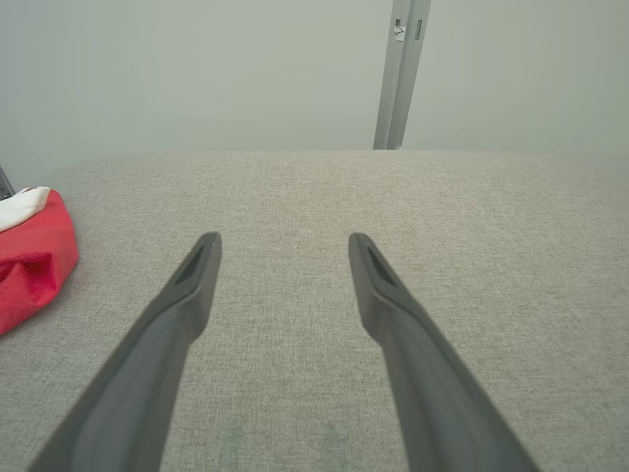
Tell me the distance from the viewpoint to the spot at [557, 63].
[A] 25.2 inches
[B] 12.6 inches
A
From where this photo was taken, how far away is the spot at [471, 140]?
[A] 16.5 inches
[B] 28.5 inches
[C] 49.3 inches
B
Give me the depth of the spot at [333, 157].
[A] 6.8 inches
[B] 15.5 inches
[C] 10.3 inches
B
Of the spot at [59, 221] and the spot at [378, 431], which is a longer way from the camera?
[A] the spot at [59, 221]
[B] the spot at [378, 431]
A
